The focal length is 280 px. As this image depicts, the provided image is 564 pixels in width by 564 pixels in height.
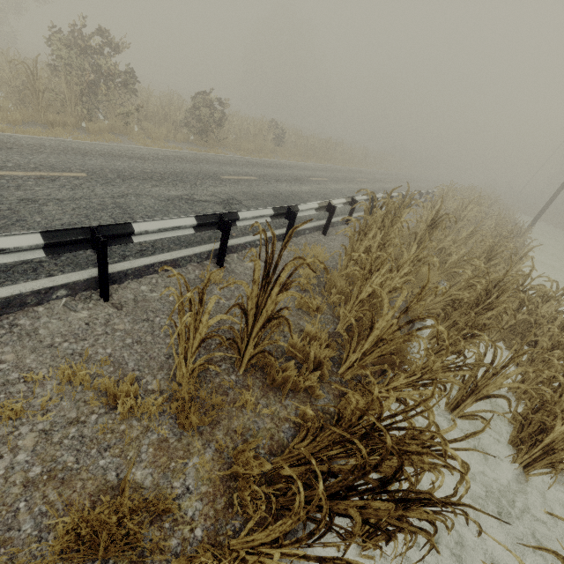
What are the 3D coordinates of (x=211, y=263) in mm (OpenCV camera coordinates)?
(-1300, -352, 5234)

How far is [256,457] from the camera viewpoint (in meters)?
2.55

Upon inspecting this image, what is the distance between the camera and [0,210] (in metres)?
4.39

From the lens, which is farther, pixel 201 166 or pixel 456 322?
pixel 201 166

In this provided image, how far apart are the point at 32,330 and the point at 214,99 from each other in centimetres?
1570

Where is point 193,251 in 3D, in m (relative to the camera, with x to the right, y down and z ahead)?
(-1.62, -0.56, 5.17)

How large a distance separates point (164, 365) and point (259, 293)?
142 centimetres

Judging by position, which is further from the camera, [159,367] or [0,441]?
[159,367]

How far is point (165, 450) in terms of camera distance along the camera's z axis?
2477 millimetres

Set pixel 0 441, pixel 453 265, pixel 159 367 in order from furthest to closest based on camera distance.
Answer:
pixel 453 265 > pixel 159 367 > pixel 0 441

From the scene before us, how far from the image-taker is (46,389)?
262 cm

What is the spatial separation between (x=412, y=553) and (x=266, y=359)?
2.37 m

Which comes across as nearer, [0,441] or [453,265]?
[0,441]

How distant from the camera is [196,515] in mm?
2188

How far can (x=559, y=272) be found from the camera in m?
16.0

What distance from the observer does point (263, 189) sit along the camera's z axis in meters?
9.77

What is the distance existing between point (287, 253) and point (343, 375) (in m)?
3.45

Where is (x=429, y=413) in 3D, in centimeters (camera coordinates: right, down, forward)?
(129, 115, 246)

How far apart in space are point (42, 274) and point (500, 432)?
701 cm

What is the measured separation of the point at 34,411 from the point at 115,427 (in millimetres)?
666

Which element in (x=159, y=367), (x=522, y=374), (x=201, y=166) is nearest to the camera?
(x=159, y=367)
